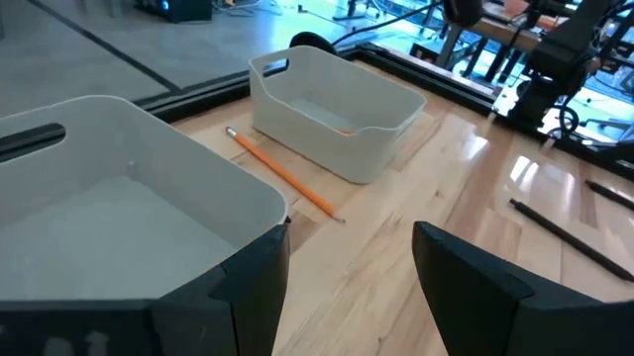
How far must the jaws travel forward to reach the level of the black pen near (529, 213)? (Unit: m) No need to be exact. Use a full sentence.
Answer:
Counting only the direction the gripper points, the black pen near (529, 213) is ahead of the jaw tips by 0.26 m.
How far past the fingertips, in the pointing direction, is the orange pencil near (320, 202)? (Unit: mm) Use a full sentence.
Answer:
The gripper's remaining advance to be level with the orange pencil near (320, 202) is 206 mm.
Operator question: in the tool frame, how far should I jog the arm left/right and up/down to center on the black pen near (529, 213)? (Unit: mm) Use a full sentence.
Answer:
It's 247 mm right and 116 mm down in the gripper's frame.
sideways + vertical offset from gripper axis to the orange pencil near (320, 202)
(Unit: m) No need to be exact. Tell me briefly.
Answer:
The gripper should go 0.01 m left and 0.08 m down.
